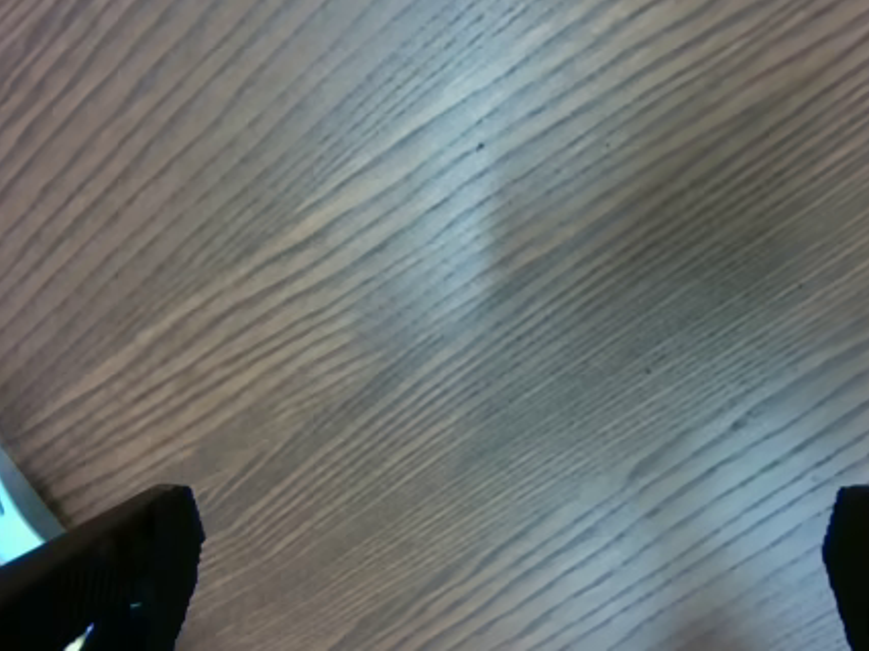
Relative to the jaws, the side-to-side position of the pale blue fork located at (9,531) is 9.0 in to the left.
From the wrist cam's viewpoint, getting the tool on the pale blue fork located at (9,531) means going down.
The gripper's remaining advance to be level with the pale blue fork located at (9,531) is 6.0 in.
